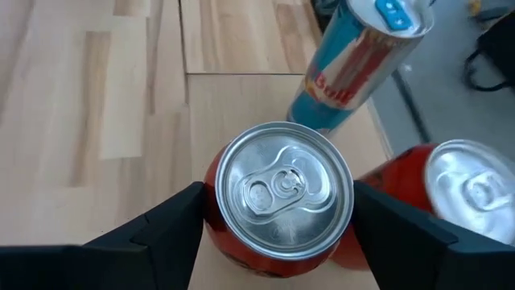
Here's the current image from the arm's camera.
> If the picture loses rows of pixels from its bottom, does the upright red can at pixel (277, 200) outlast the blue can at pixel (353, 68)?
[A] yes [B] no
B
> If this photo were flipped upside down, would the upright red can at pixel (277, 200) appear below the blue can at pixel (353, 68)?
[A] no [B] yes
A
